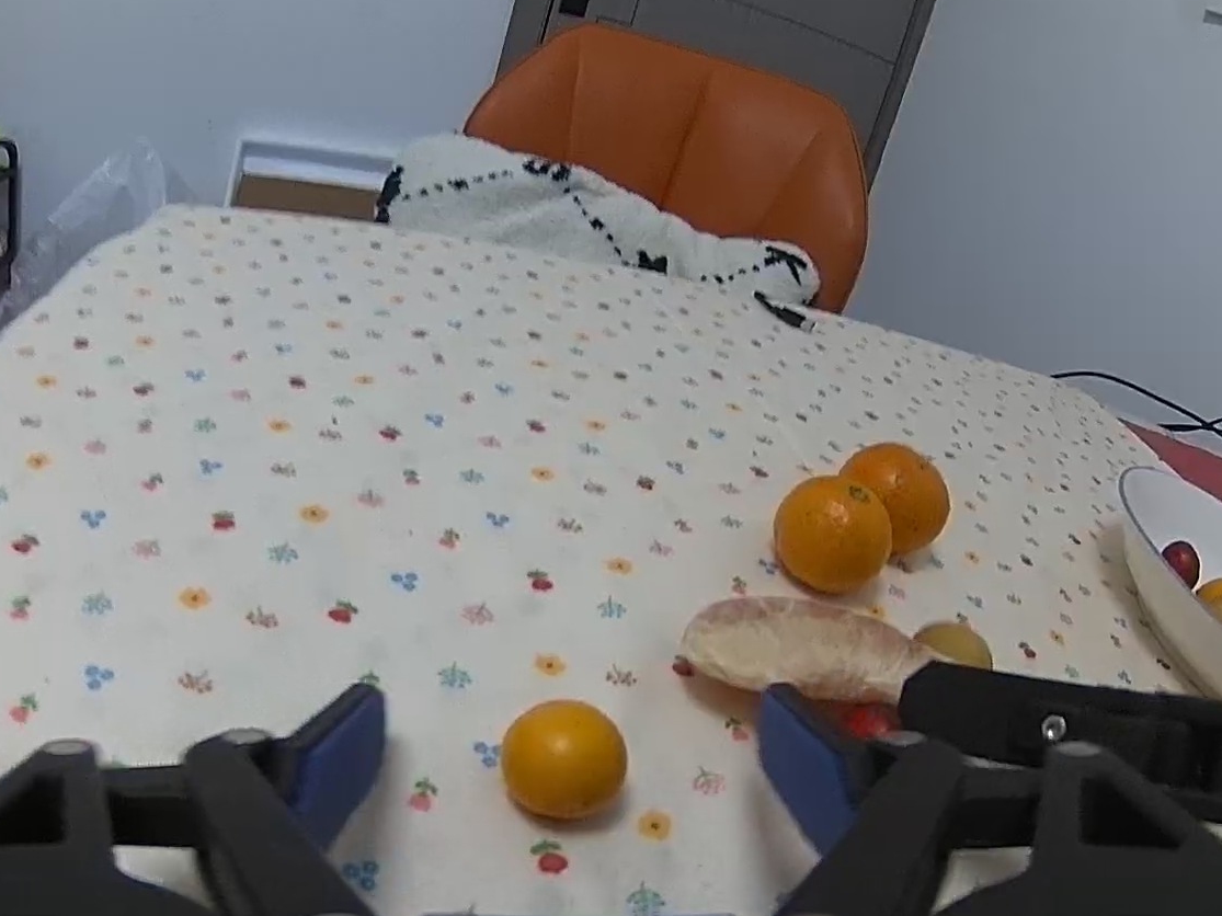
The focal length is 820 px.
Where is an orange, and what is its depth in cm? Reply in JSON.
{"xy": [832, 527], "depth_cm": 24.5}
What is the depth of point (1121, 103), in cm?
101.9
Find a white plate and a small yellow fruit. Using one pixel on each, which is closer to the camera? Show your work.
White plate: pixel (1161, 502), depth ≈ 35.9 cm
Small yellow fruit: pixel (563, 755), depth ≈ 15.4 cm
Compare the depths: 15.4 < 35.9
Closer to the camera: small yellow fruit
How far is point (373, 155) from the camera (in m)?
1.54
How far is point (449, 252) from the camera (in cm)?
44.9
